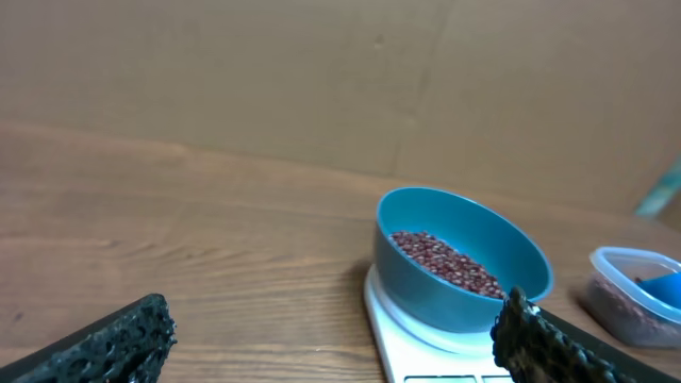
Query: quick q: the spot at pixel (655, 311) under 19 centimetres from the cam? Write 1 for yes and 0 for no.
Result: 0
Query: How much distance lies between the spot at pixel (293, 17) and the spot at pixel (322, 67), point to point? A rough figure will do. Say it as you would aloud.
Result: eight centimetres
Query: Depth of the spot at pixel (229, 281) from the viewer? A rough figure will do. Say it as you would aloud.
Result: thirty-four centimetres
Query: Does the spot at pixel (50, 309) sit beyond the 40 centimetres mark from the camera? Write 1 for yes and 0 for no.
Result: 0
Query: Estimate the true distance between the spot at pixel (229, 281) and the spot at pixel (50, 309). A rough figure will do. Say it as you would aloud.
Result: fourteen centimetres
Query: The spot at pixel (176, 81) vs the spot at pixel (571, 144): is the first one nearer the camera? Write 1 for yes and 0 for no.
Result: 1
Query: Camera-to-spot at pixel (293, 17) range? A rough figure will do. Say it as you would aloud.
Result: fifty-one centimetres
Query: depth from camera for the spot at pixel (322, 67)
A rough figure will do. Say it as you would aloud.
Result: fifty-five centimetres
